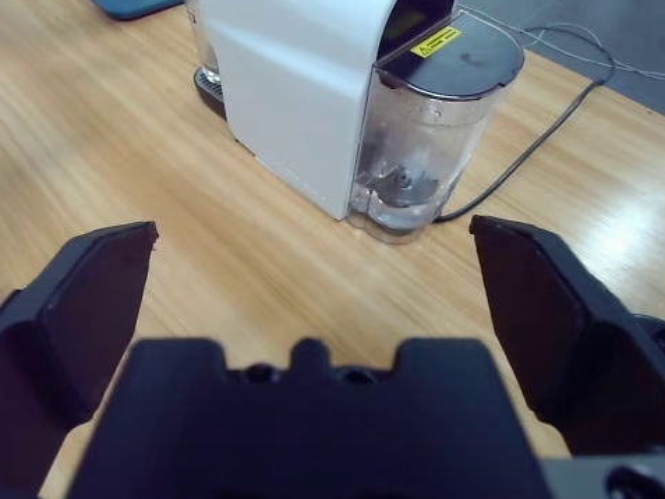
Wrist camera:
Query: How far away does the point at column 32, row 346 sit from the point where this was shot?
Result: approx. 7.0 centimetres
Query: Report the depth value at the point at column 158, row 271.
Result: approx. 35.9 centimetres
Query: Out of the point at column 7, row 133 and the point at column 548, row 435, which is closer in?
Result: the point at column 548, row 435
